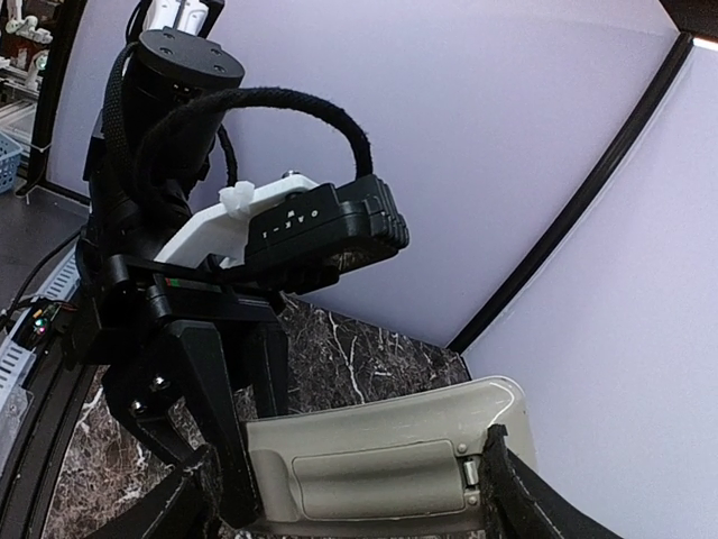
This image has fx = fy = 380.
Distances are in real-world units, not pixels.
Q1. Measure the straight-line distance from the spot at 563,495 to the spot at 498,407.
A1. Around 647 mm, point to point.

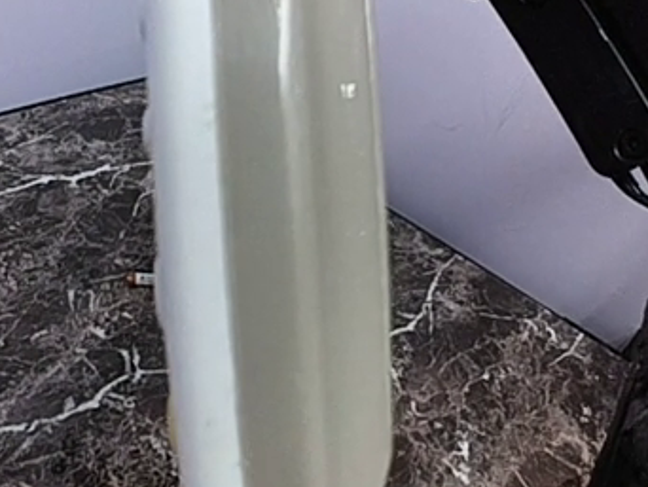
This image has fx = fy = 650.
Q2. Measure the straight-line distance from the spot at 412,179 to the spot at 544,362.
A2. Around 304 mm, point to point.

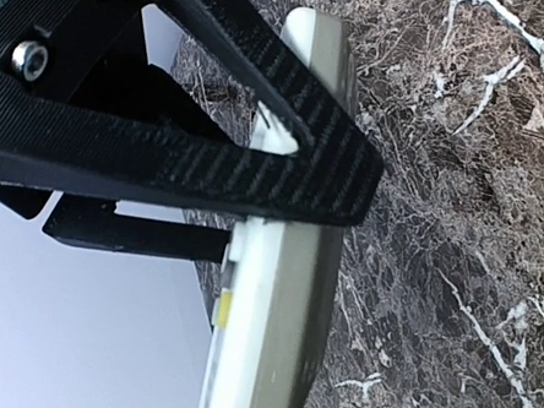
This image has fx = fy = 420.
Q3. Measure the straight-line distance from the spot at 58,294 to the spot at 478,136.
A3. Around 634 mm, point to point.

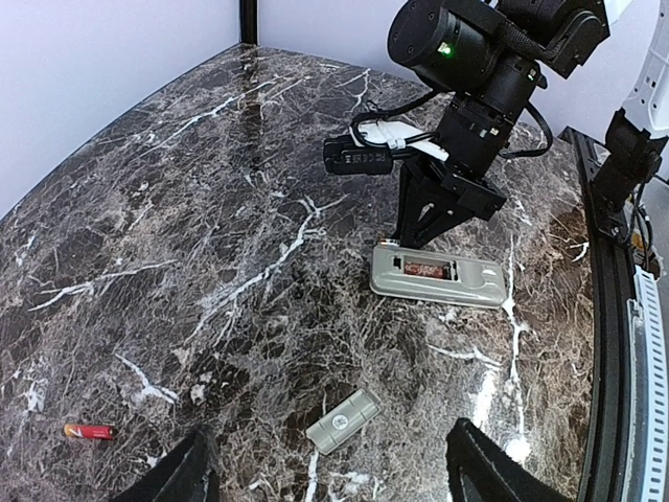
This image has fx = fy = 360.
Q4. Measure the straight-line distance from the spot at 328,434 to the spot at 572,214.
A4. Around 419 mm, point to point.

